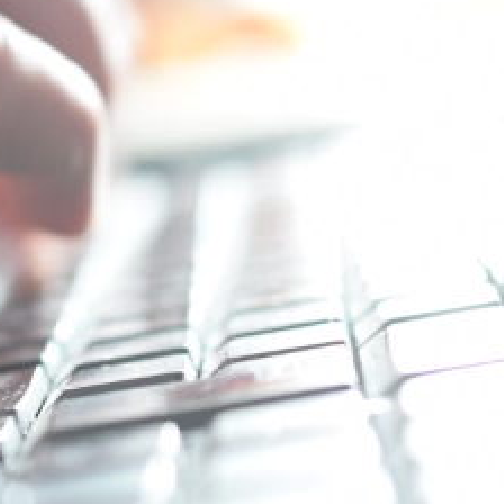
the keycap at (x=214, y=390) depth estimate ... 21.7 cm
range the keycap at (x=214, y=390) to the point at (x=91, y=43) ... 11.4 cm
the point at (x=475, y=475)-the point at (x=88, y=39) closer to camera ... the point at (x=475, y=475)
